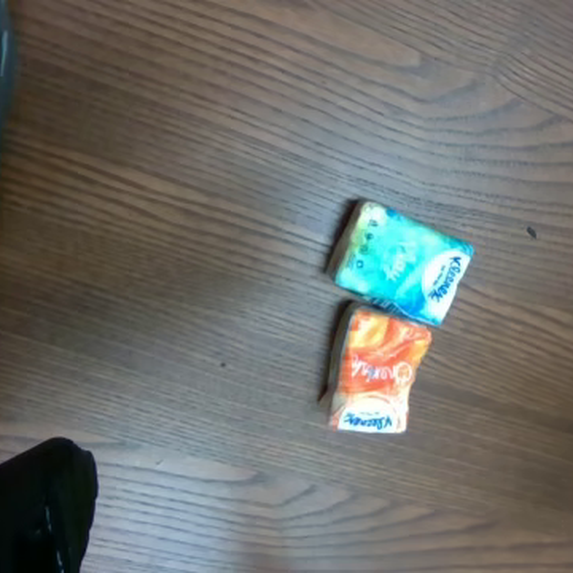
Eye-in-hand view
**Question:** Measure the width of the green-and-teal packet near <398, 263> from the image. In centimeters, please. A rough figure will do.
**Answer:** 7

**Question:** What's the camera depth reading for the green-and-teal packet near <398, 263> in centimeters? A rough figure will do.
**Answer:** 30

